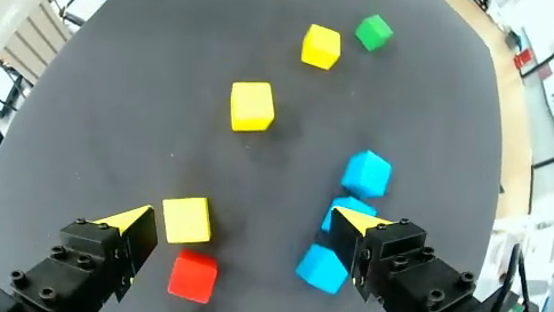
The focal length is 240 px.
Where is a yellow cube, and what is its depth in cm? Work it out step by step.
Location: (253, 110)
Endpoints: (231, 106), (273, 106)
Size in the image = 273 - 231 = 42 px
Physical size ≈ 3.2 cm
Depth = focal length × physical size / size in the image = 240 × 3.2 / 42 = 18.3 cm
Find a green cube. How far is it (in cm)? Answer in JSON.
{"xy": [372, 31], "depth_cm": 24.0}
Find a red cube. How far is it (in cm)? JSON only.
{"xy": [192, 281], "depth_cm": 13.7}
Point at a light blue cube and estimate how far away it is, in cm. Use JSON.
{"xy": [367, 174], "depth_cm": 17.8}
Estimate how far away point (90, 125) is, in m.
0.189
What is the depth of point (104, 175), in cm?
17.8
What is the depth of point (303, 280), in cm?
17.0
